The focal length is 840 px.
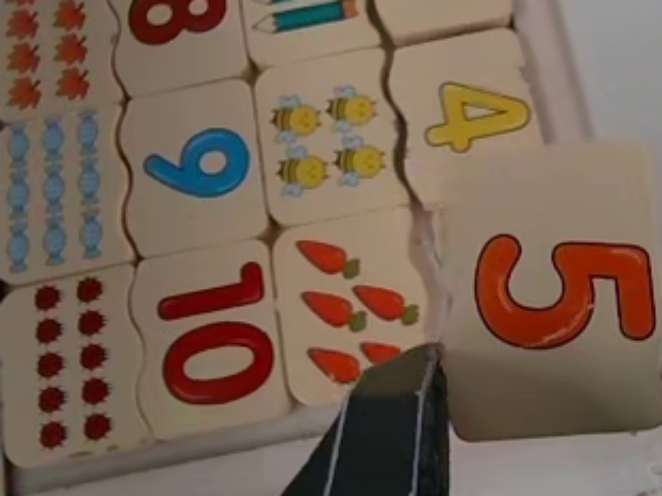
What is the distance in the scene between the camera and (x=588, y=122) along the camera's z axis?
0.17 metres

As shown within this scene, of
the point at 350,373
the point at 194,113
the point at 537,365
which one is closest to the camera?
the point at 537,365

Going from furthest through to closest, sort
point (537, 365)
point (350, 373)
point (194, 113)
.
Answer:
point (194, 113), point (350, 373), point (537, 365)

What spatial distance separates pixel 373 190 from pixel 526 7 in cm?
5.2

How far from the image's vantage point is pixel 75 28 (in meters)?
0.19

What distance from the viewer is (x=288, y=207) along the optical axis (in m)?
0.17

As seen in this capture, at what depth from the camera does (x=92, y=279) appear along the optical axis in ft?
0.57

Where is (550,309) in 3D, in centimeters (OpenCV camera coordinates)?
(2.6, 0.7, 9.6)

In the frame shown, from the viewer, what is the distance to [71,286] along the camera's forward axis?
174 mm

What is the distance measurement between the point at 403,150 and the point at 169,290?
0.177 feet

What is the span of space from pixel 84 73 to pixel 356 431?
13.5cm

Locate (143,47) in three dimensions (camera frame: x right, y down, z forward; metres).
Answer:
(-0.039, -0.042, 0.188)

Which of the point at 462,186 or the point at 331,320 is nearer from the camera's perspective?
the point at 462,186

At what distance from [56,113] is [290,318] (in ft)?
0.23

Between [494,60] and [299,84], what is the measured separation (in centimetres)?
4.1

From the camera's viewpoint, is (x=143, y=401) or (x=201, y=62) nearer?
(x=143, y=401)

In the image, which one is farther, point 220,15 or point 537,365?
point 220,15

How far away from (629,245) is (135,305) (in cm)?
10.4

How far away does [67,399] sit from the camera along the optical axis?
16.7cm

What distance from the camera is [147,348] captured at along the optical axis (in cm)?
16.7

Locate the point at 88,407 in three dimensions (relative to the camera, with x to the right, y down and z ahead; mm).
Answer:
(-46, 31, 165)

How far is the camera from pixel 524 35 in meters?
0.17

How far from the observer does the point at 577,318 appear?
0.10 m
